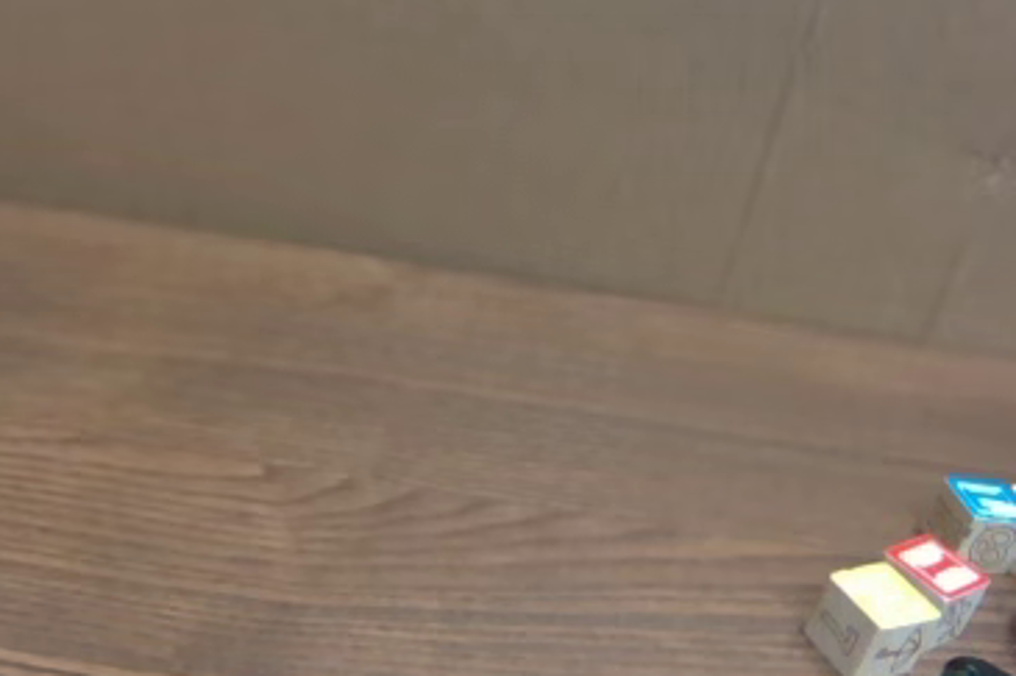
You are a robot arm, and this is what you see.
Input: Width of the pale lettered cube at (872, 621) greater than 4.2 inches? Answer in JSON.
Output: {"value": false}
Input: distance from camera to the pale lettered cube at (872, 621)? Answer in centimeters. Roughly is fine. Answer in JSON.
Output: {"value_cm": 32}
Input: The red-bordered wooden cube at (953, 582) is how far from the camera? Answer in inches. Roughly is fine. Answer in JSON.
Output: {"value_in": 14}
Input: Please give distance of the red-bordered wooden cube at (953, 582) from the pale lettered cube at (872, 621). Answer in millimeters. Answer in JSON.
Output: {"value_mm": 49}
